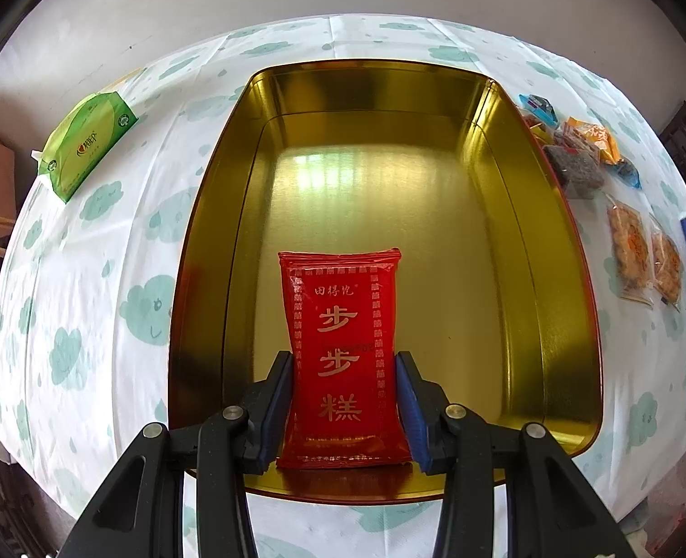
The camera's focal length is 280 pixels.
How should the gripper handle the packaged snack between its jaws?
Hold it gently by its sides so the wrapper doesn't tear and the food inside isn't crushed.
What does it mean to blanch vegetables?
Boil briefly, then chill in ice water
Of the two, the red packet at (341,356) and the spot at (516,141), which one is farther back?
the spot at (516,141)
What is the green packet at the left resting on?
The green packet is lying on the patterned tablecloth.
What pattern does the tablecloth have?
It is white with pale green cloud-like shapes and small drops.
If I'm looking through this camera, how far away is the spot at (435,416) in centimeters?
7.2 centimeters
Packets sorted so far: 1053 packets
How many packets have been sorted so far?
1053 packets
